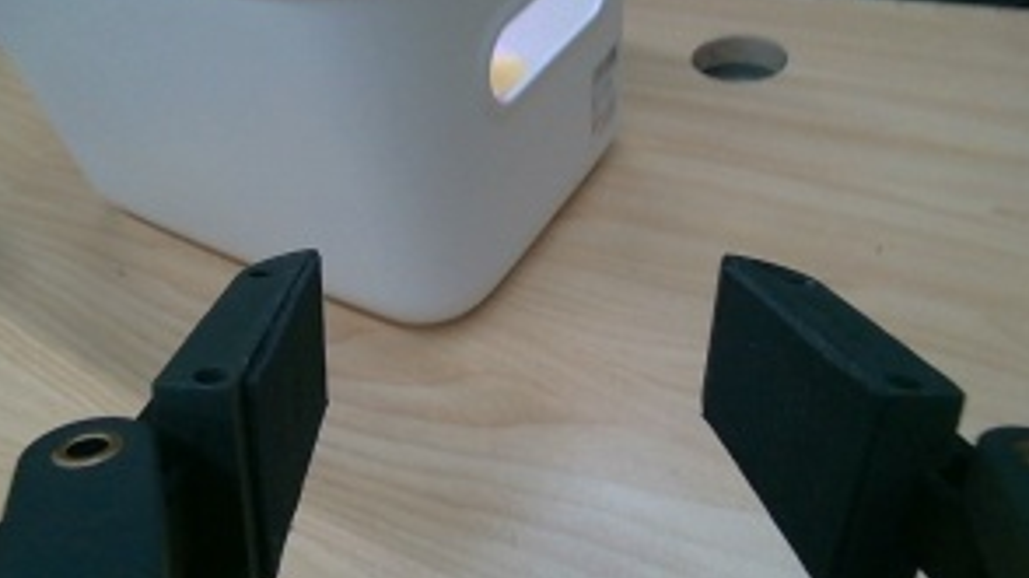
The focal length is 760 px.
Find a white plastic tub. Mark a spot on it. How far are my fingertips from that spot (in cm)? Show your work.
Where the fingertips would meet: at (513, 327), depth ~ 11.2 cm
White plastic tub: at (327, 85), depth ~ 22.0 cm
Ahead = object depth - fingertip depth = 22.0 - 11.2 = 10.8 cm
Right of the fingertips ~ -4.5 cm
Down from the fingertips ~ -6.3 cm
Straight-line distance = sqrt(ahead**2 + right**2 + down**2) = sqrt(10.8**2 + (-4.5)**2 + (-6.3)**2) = 13.3 cm
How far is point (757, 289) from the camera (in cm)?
9.2
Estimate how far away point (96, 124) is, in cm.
32.6
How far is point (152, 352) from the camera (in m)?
0.33
